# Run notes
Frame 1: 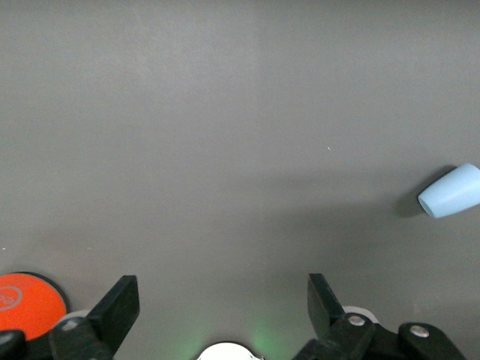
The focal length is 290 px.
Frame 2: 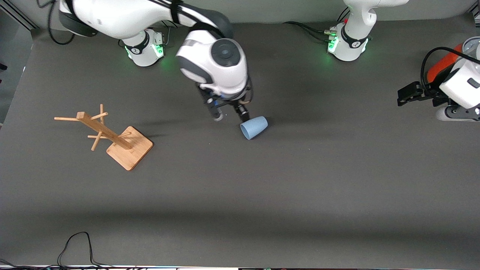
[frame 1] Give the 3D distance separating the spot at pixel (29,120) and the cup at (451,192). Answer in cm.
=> 80.8 cm
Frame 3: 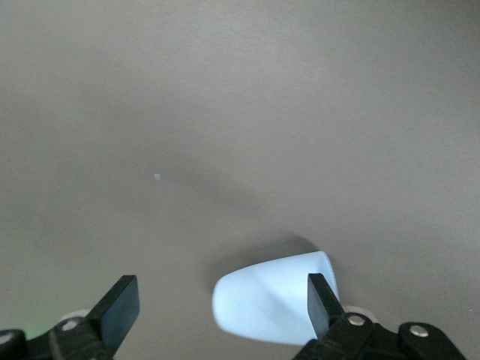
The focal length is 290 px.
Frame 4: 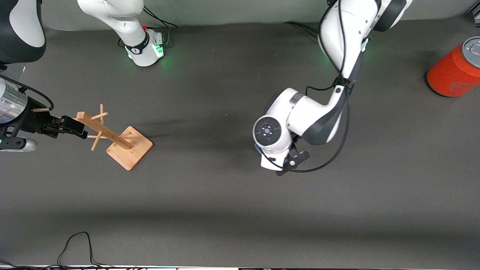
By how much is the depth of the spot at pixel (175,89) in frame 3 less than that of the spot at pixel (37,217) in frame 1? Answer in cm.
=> 29.5 cm
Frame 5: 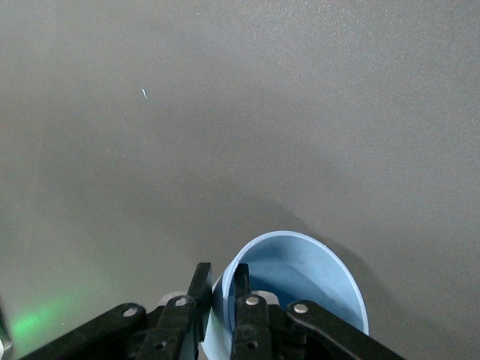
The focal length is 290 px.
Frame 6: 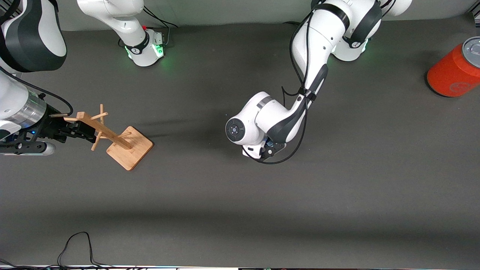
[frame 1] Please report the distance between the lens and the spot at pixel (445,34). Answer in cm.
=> 52.4 cm
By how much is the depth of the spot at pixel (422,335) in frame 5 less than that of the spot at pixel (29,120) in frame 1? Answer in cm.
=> 37.5 cm
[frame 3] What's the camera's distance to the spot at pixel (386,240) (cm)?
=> 27.3 cm
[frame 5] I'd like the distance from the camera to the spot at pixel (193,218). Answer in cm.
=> 25.2 cm
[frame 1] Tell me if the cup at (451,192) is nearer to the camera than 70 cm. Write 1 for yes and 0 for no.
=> 1
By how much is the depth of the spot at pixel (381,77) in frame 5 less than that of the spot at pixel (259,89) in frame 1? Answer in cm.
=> 37.8 cm
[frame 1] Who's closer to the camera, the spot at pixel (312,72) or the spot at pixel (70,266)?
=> The spot at pixel (312,72)
